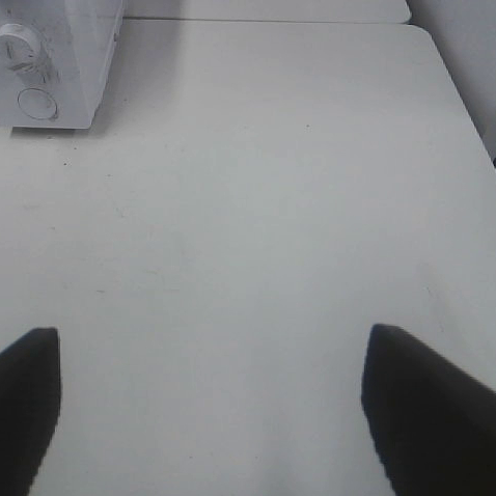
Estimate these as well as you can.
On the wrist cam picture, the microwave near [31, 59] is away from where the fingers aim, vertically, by 5 centimeters up.
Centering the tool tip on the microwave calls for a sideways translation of 15 centimeters to the left.
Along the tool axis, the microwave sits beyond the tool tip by 37 centimeters.
